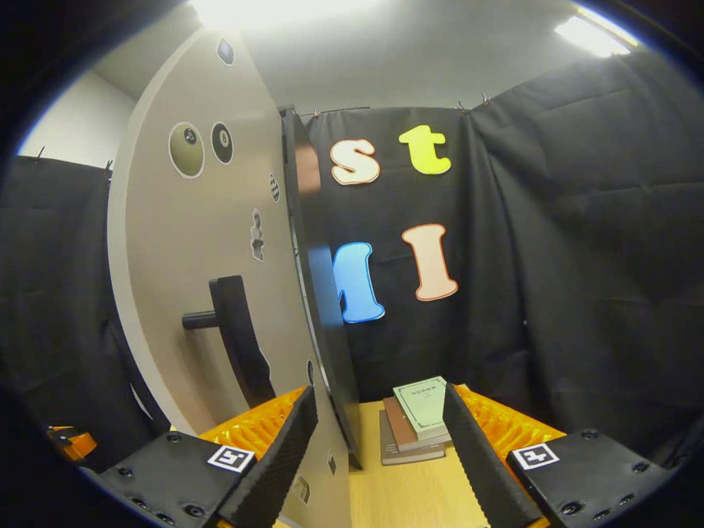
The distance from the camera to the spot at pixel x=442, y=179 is 957 mm.
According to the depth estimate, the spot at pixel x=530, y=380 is 700 mm from the camera.
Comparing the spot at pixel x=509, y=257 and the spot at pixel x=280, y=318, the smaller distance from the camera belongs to the spot at pixel x=280, y=318.
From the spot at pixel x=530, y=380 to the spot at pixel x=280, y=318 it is 913 mm.
